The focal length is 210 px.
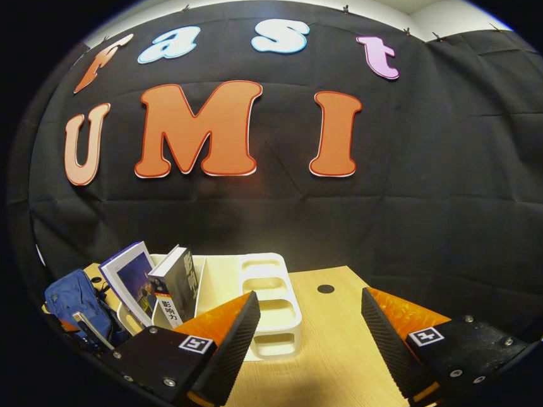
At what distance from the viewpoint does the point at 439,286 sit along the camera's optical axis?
0.576 meters

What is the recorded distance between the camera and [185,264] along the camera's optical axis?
1.165ft

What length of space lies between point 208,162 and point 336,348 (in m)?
0.577

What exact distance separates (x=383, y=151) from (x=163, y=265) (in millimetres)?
701

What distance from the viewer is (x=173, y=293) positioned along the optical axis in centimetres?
26.9

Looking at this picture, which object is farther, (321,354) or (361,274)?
(361,274)

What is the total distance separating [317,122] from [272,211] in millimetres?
321

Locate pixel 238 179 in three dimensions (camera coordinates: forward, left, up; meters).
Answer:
(0.532, 0.090, 0.072)

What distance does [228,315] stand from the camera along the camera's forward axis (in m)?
0.109

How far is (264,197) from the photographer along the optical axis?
559mm

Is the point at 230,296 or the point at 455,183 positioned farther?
the point at 455,183

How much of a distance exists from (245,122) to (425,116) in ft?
2.193

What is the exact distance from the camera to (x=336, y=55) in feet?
1.575

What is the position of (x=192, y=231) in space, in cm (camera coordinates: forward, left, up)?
(56.1, 23.7, -9.3)

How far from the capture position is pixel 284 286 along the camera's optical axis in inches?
13.62

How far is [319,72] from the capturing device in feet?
1.602

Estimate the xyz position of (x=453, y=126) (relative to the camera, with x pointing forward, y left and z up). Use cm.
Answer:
(47.1, -66.4, 34.0)

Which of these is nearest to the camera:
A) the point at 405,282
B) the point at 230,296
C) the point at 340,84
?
the point at 230,296

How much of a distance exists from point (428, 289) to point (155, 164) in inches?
46.10

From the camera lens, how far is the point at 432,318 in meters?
0.066

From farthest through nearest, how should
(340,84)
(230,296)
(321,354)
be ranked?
(340,84)
(230,296)
(321,354)

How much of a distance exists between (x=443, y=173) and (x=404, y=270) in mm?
503

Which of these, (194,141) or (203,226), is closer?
(194,141)
